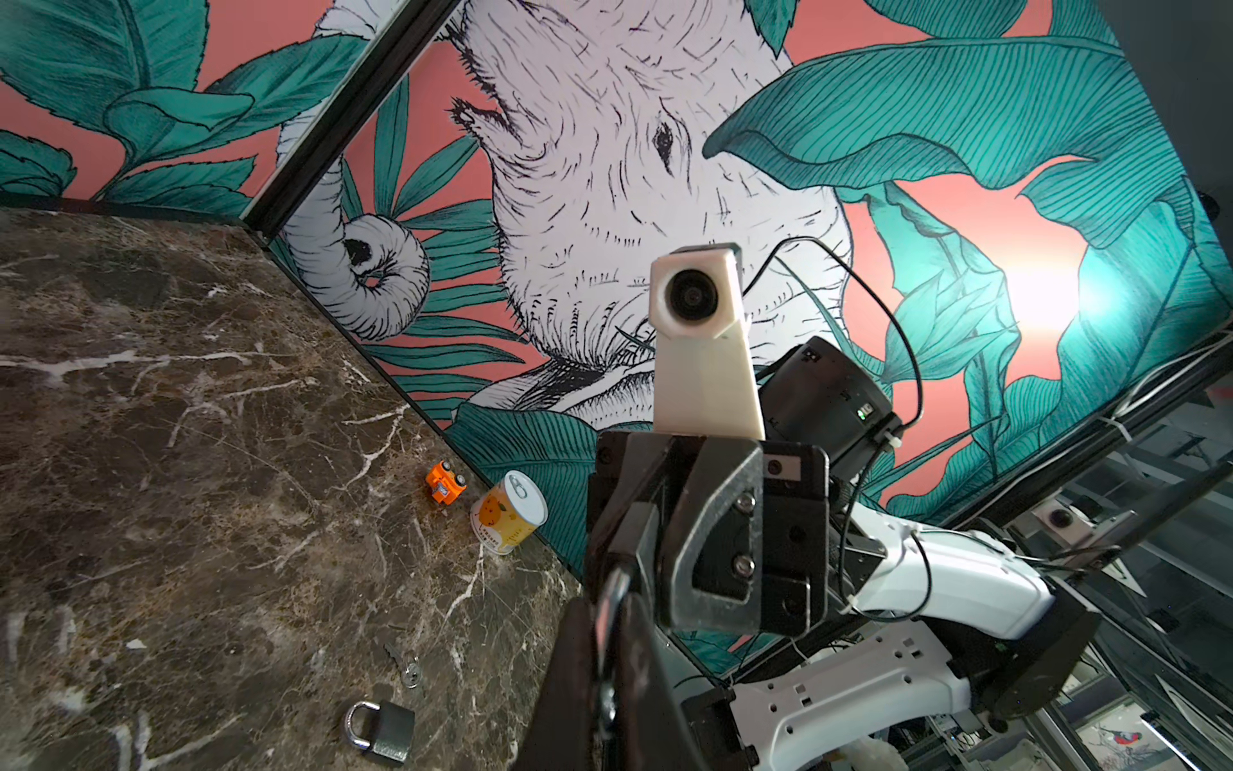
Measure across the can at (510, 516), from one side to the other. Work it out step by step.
Physical span: about 7.1 cm
Edges: (487, 492), (528, 535)
Span in the image = sqrt((528 - 487)^2 + (535 - 492)^2) = 59 px
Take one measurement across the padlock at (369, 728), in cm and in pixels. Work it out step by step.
Physical span: about 4.8 cm
Edges: (343, 722), (411, 739)
Span in the image = sqrt((411 - 343)^2 + (739 - 722)^2) = 70 px
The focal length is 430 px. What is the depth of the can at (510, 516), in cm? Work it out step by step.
Depth = focal length * physical span / span in the image = 430 * 7.1 / 59 = 51.7 cm
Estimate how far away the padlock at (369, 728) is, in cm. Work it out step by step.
Depth = focal length * physical span / span in the image = 430 * 4.8 / 70 = 29.5 cm
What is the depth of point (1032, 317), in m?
0.600
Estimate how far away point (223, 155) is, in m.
0.513
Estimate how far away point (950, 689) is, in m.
0.349
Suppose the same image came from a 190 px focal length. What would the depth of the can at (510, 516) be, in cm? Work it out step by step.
Depth = focal length * physical span / span in the image = 190 * 7.1 / 59 = 22.9 cm
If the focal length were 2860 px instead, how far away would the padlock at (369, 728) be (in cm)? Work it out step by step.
Depth = focal length * physical span / span in the image = 2860 * 4.8 / 70 = 196.1 cm
